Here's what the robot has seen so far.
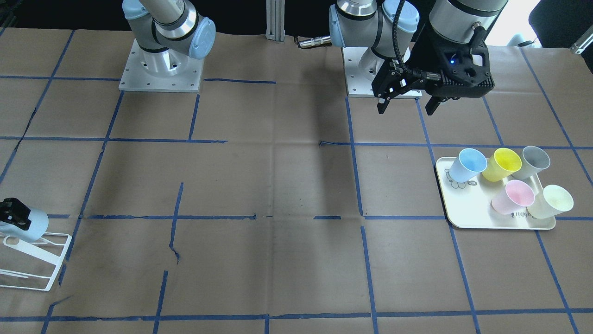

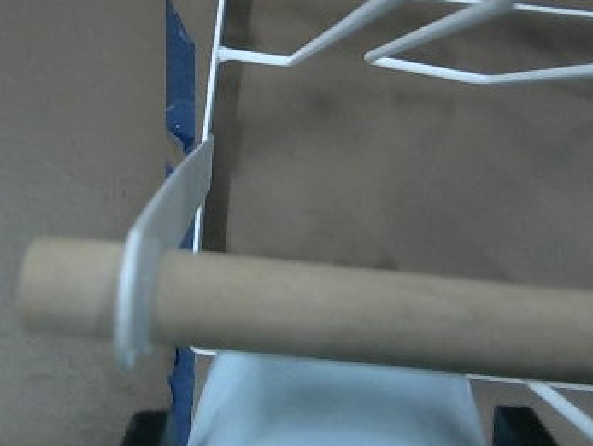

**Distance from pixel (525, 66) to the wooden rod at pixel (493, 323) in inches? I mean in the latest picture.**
7.3 inches.

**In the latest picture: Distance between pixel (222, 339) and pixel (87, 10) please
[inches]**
7.6 inches.

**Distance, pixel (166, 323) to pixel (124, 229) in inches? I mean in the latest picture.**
7.2 inches.

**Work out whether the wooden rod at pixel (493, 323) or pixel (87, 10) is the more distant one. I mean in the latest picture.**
Pixel (87, 10).

